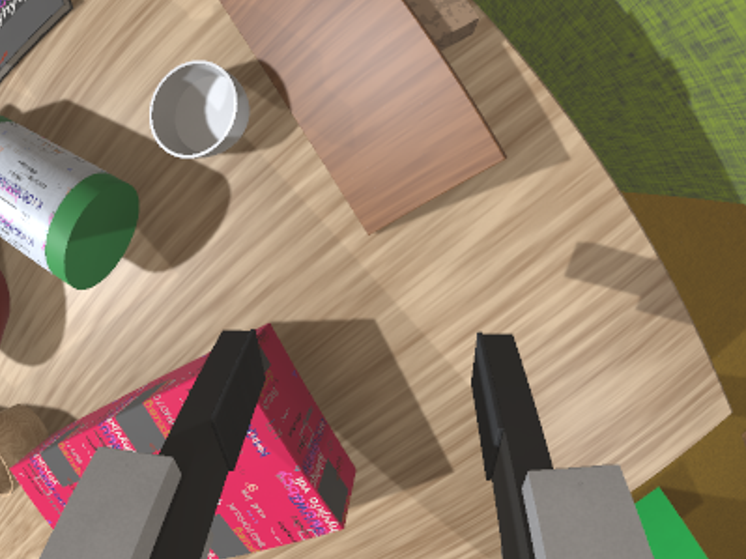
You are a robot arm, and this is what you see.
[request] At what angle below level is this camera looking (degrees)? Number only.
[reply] 77
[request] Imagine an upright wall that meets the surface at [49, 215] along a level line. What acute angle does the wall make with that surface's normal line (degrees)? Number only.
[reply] 15
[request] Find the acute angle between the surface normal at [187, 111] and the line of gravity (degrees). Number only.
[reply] 1
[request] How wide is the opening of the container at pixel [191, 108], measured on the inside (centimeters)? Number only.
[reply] 4.8
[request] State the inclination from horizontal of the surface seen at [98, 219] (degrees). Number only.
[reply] 90
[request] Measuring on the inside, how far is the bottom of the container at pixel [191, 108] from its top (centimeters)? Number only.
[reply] 2.2
